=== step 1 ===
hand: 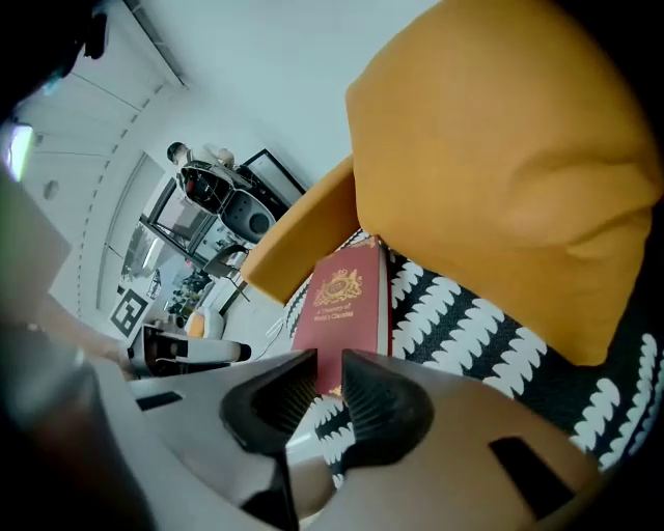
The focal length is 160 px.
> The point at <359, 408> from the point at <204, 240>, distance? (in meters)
2.390 meters
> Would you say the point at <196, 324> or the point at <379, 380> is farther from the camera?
the point at <196, 324>
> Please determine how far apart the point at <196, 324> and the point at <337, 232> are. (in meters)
1.996 meters
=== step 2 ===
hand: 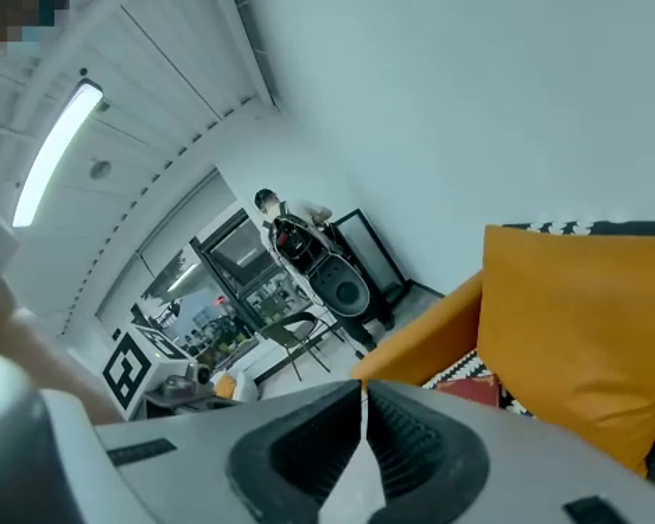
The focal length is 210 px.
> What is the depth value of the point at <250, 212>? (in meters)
2.002 meters
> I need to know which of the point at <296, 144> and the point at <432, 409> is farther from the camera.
the point at <296, 144>
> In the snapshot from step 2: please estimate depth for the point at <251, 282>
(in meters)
2.312 meters
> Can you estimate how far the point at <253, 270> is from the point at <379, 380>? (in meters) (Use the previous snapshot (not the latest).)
0.436 meters
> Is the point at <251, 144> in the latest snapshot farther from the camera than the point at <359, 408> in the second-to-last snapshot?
yep
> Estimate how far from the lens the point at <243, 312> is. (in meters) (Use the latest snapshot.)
2.346 meters
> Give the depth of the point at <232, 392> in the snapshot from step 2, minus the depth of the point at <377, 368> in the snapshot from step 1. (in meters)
1.635 meters
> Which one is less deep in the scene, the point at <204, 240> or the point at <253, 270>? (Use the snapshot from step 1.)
the point at <253, 270>
